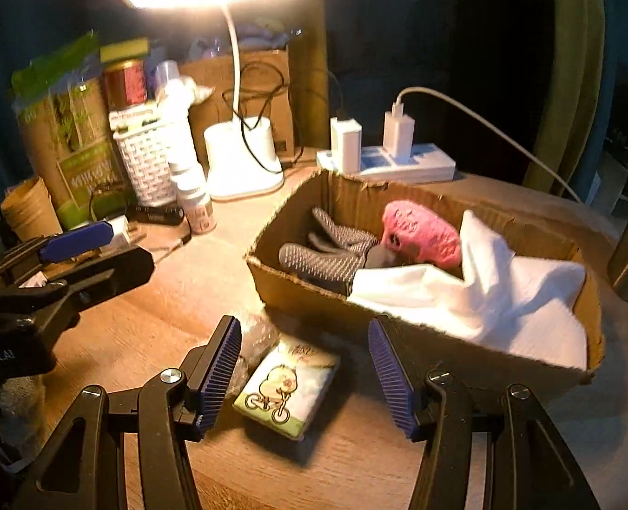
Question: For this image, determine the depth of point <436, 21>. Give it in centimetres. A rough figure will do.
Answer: 50

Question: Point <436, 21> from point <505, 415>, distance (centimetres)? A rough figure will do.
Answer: 82

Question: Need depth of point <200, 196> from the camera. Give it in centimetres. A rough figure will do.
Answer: 28

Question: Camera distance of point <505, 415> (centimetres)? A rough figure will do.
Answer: 6

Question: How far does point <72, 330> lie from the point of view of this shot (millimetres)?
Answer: 209

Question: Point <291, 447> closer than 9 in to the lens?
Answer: Yes.

